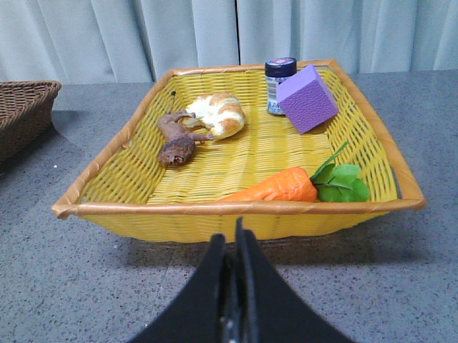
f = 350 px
[request] To push the brown toy animal closer to the carrot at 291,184, which way in the camera image should the gripper shove it, left or right?
[A] left [B] right
[reply] [B] right
[request] To nest the purple block at 304,96 onto the brown toy animal, which horizontal direction must the purple block at 304,96 move as the camera sees it: right or left?
[A] right [B] left
[reply] [B] left
[request] To push the purple block at 304,96 off the farther of the photo's left and right edges, which side of it do I poke, right or left?
[A] left [B] right
[reply] [B] right
